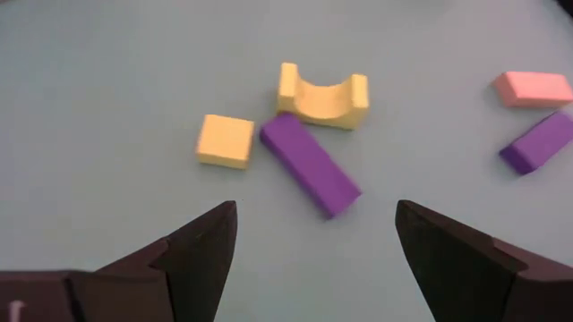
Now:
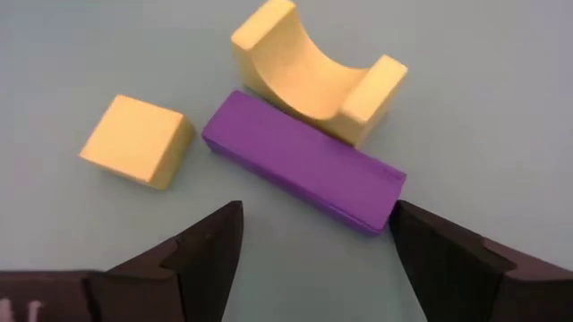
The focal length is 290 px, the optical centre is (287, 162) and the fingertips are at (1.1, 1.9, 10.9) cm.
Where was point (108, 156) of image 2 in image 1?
[215, 149]
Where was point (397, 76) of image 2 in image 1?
[364, 81]
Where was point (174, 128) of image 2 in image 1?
[250, 130]
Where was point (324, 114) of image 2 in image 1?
[335, 114]
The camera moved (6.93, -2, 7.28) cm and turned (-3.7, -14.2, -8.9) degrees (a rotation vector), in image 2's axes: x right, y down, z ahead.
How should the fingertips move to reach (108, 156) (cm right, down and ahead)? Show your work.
In image 1: (215, 149)
Lens distortion: small
Corrected for the turn = (215, 149) rotated by (3.7, 14.2, 8.9) degrees = (292, 126)
Shift in x = 292 - 108 = 184 px
Pixels from centre = 292 - 287 = 5 px
Depth = (focal length × move right - pixels from centre × move ahead) / shift = (290 × 6.93 - 5 × 7.28) / 184 = (2009.7 - 36.4) / 184 = 1973.3 / 184 = 10.7 cm
Right of the camera = (x - centre x) × depth / focal length = (108 - 287) × 10.7 / 290 = -6.6 cm
Down from the camera = (y - centre y) × depth / focal length = (156 - 162) × 10.7 / 290 = -0.2 cm
From the fingertips = (right, down, depth) - fingertips = (-6.6, -0.2, 10.7) - (1.1, 1.9, 10.9) = (-7.7, -2.1, -0.2) cm
If I closed now, would that point be between the fingertips? no
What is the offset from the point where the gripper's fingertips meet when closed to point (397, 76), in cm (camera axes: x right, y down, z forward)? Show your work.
In image 1: (364, 81)
Lens distortion: small
Corrected for the turn = (364, 81) rotated by (3.7, 14.2, 8.9) degrees = (466, 71)
Shift in x = 466 - 397 = 69 px
Pixels from centre = 466 - 287 = 179 px
Depth = (focal length × move right - pixels from centre × move ahead) / shift = (290 × 6.93 - 179 × 7.28) / 69 = (2009.7 - 1303.12) / 69 = 706.58 / 69 = 10.2 cm
Right of the camera = (x - centre x) × depth / focal length = (397 - 287) × 10.2 / 290 = 3.9 cm
Down from the camera = (y - centre y) × depth / focal length = (76 - 162) × 10.2 / 290 = -3.0 cm
From the fingertips = (right, down, depth) - fingertips = (3.9, -3.0, 10.2) - (1.1, 1.9, 10.9) = (2.8, -4.9, -0.7) cm
If I closed now, would that point be between the fingertips? no
